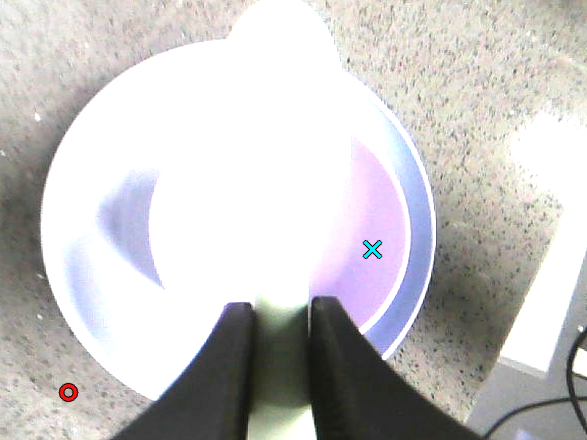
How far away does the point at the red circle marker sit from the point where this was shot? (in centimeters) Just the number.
26.3
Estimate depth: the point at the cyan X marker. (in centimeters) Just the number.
27.0
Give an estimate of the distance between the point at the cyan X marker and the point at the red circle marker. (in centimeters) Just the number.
17.5
